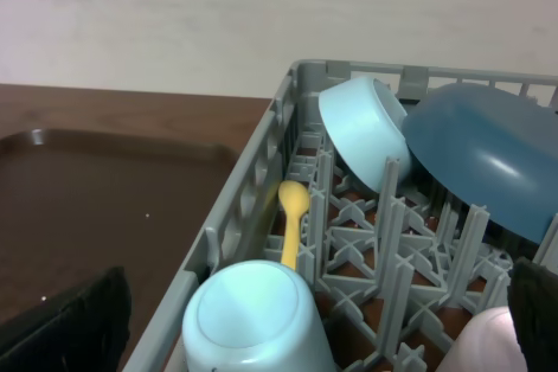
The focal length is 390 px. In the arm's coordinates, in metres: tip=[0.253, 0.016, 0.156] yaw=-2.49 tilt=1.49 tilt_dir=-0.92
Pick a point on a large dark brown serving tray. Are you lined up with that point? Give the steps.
Large dark brown serving tray: at (66, 204)
Going straight down, the gripper lands: below the picture
Gap right in the picture ≈ -0.242 m
Gap up in the picture ≈ 0.237 m
Picture right, in the arm's axes = (cos(yaw), sin(yaw)) = (cos(-2.49), sin(-2.49)) = (-0.795, -0.606)
Picture up, in the arm's axes = (-sin(yaw), cos(yaw)) = (0.606, -0.795)
Move = gap right × picture right + gap up × picture up = -0.242 × (-0.795, -0.606) + 0.237 × (0.606, -0.795) = (0.336, -0.042) m
Goal = tip + move = (0.253, 0.016) + (0.336, -0.042) = (0.589, -0.026) m
Distance to move = √(0.336² + (-0.042)²) = 0.339 m
Lined up (within 0.02 m)? 0.339 ≥ 0.02, so no
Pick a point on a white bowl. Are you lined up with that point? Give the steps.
White bowl: at (364, 113)
Going straight down, the gripper lands: below the picture
Gap right in the picture ≈ 0.044 m
Gap up in the picture ≈ 0.241 m
Picture right, in the arm's axes = (cos(yaw), sin(yaw)) = (cos(-2.49), sin(-2.49)) = (-0.795, -0.606)
Picture up, in the arm's axes = (-sin(yaw), cos(yaw)) = (0.606, -0.795)
Move = gap right × picture right + gap up × picture up = 0.044 × (-0.795, -0.606) + 0.241 × (0.606, -0.795) = (0.111, -0.218) m
Goal = tip + move = (0.253, 0.016) + (0.111, -0.218) = (0.364, -0.202) m
Distance to move = √(0.111² + (-0.218)²) = 0.245 m
Lined up (within 0.02 m)? 0.245 ≥ 0.02, so no
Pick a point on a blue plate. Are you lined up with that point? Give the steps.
Blue plate: at (502, 152)
Going straight down, the gripper lands: below the picture
Gap right in the picture ≈ 0.135 m
Gap up in the picture ≈ 0.174 m
Picture right, in the arm's axes = (cos(yaw), sin(yaw)) = (cos(-2.49), sin(-2.49)) = (-0.795, -0.606)
Picture up, in the arm's axes = (-sin(yaw), cos(yaw)) = (0.606, -0.795)
Move = gap right × picture right + gap up × picture up = 0.135 × (-0.795, -0.606) + 0.174 × (0.606, -0.795) = (-0.002, -0.220) m
Goal = tip + move = (0.253, 0.016) + (-0.002, -0.220) = (0.251, -0.204) m
Distance to move = √((-0.002)² + (-0.220)²) = 0.220 m
Lined up (within 0.02 m)? 0.220 ≥ 0.02, so no
